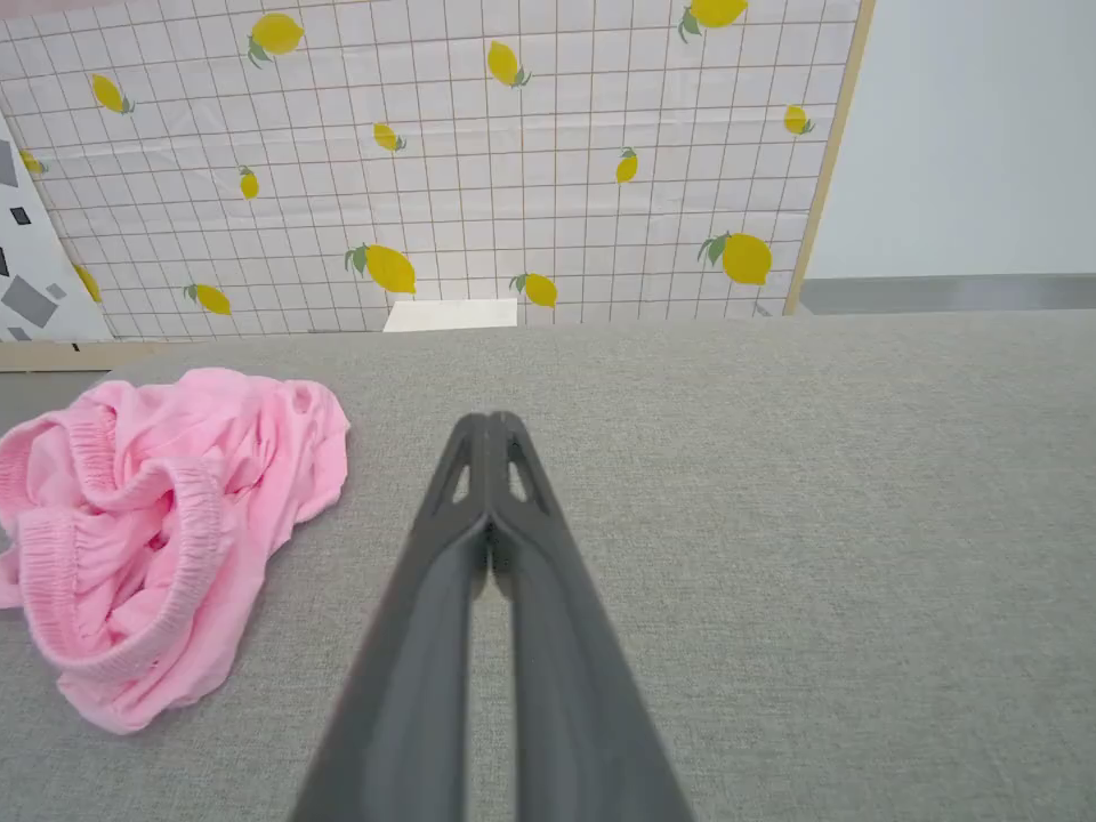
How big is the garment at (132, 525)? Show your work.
Actual size ≈ 16.0 cm
Endpoints: (48, 661), (229, 370)
Apparent size = √((229 − 48)² + (661 − 370)²) = 343 px
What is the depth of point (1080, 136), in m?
0.901
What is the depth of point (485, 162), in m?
0.837
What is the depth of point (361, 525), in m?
0.286
